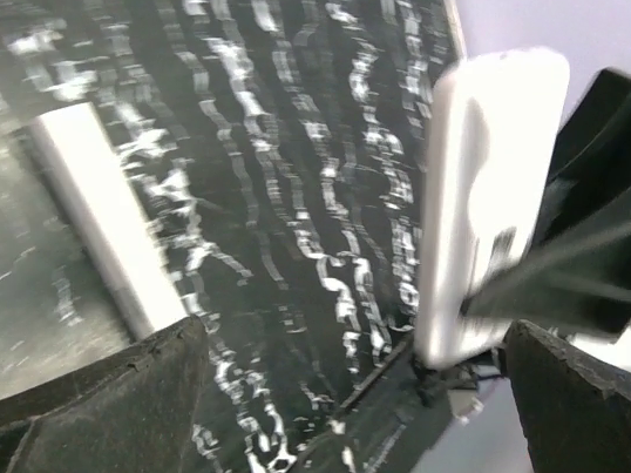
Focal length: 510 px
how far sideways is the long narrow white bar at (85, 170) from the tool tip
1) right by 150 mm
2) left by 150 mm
2
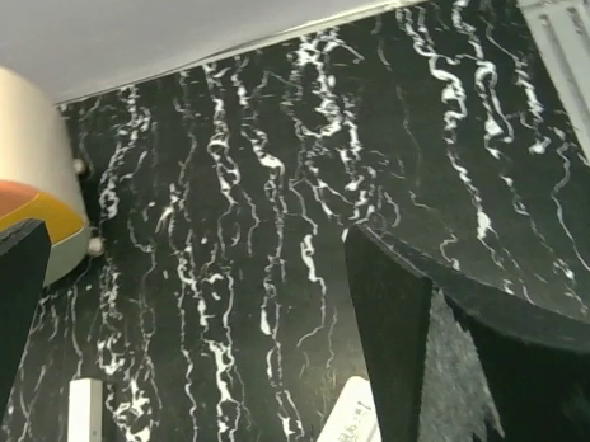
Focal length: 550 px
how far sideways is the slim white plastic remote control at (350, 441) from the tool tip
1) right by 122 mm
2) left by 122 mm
1
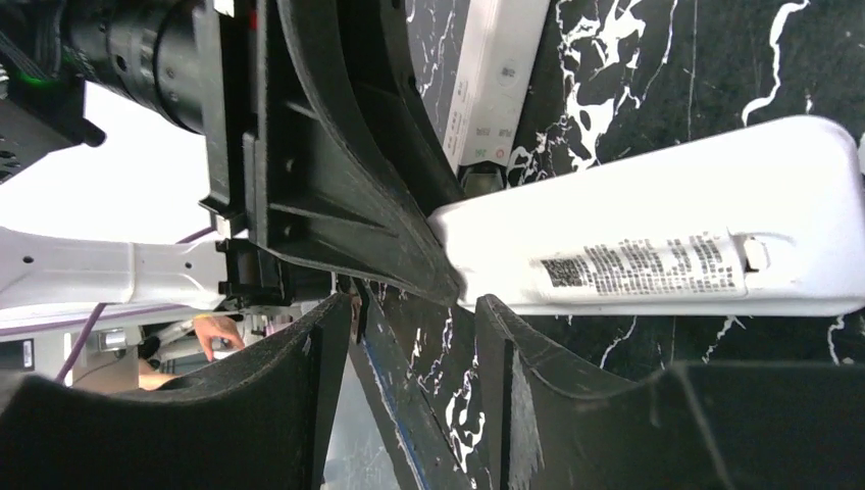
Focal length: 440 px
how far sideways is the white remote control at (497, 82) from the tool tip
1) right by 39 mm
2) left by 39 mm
1
